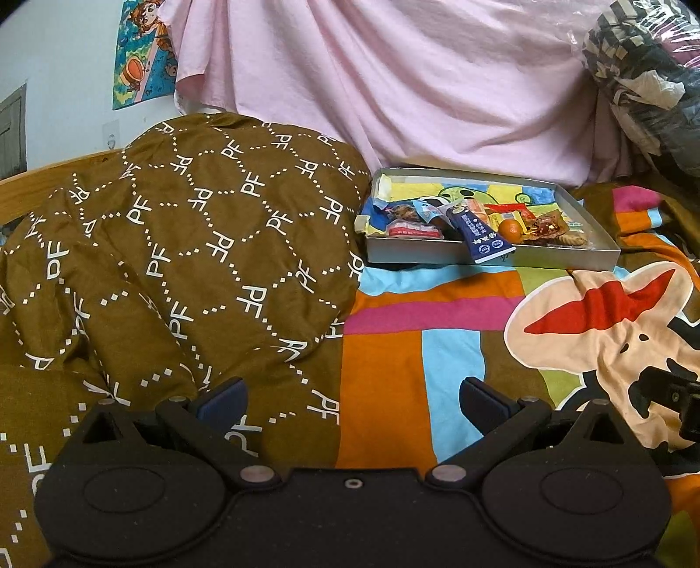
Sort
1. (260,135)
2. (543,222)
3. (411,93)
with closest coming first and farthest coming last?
(543,222) → (260,135) → (411,93)

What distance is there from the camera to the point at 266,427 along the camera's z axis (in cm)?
19.4

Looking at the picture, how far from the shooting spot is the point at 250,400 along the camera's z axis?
207 millimetres

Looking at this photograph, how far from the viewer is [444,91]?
19.30 inches

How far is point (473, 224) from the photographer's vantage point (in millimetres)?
350

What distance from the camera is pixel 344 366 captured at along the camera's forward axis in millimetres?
287

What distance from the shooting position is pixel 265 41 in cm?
44.0

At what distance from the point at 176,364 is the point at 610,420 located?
0.23 m

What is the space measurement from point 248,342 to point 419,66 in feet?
1.81

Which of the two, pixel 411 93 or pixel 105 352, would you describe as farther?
pixel 411 93

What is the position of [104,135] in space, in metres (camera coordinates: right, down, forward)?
(-0.637, -0.423, 0.572)

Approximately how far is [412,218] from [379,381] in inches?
8.49

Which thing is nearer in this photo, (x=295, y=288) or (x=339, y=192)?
(x=295, y=288)

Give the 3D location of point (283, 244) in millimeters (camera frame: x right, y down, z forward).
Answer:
(-74, -59, 334)

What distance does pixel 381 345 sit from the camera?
30.1 cm

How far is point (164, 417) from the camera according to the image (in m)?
0.08

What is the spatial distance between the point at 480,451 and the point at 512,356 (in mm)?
270

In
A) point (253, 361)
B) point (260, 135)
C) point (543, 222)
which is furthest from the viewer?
point (260, 135)

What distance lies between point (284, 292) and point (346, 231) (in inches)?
4.66

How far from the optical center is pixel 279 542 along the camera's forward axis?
42mm

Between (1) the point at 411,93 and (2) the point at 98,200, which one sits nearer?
(2) the point at 98,200

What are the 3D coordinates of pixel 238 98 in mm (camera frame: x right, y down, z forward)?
(-205, -363, 477)

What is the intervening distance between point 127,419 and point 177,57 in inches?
26.98
